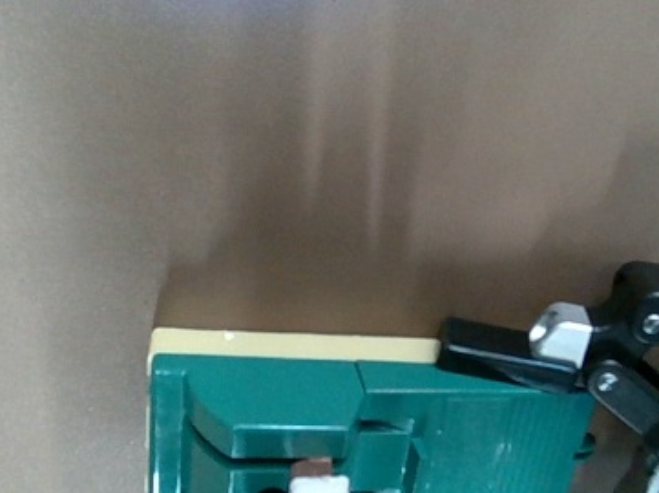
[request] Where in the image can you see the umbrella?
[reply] Not in view.
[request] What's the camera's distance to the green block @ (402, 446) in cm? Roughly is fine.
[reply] Around 18 cm.
